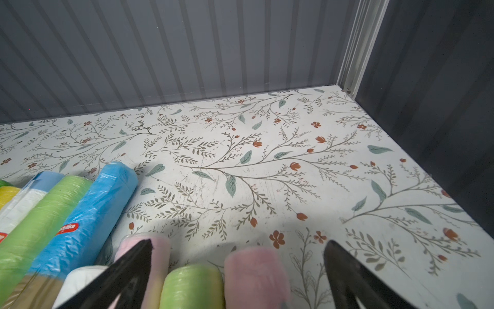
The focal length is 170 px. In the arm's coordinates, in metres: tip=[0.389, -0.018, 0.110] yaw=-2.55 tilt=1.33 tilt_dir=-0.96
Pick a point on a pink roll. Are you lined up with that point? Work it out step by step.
Pink roll: at (256, 275)
Going straight down, the gripper lands at: (246, 281)
Gap right in the image ≈ 0.008 m
Gap up in the image ≈ 0.003 m
Image right, in the arm's axes = (cos(yaw), sin(yaw)) = (cos(-2.55), sin(-2.55)) = (-0.830, -0.558)
Image up, in the arm's axes = (-sin(yaw), cos(yaw)) = (0.558, -0.830)
Move = gap right × image right + gap up × image up = 0.008 × (-0.830, -0.558) + 0.003 × (0.558, -0.830) = (-0.005, -0.007) m
New position = tip + move = (0.389, -0.018) + (-0.005, -0.007) = (0.384, -0.025) m
Length of the move = √((-0.005)² + (-0.007)²) = 0.009 m
Lined up (within 0.02 m)? 0.009 < 0.02, so yes
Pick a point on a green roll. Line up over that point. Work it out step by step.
Green roll: at (192, 286)
Going straight down, the gripper lands at: (246, 281)
Gap right in the image ≈ -0.041 m
Gap up in the image ≈ -0.002 m
Image right, in the arm's axes = (cos(yaw), sin(yaw)) = (cos(-2.55), sin(-2.55)) = (-0.830, -0.558)
Image up, in the arm's axes = (-sin(yaw), cos(yaw)) = (0.558, -0.830)
Move = gap right × image right + gap up × image up = -0.041 × (-0.830, -0.558) + (-0.002) × (0.558, -0.830) = (0.033, 0.025) m
New position = tip + move = (0.389, -0.018) + (0.033, 0.025) = (0.422, 0.007) m
Length of the move = √(0.033² + 0.025²) = 0.041 m
Lined up to begin with (within 0.02 m)? 0.041 ≥ 0.02, so no
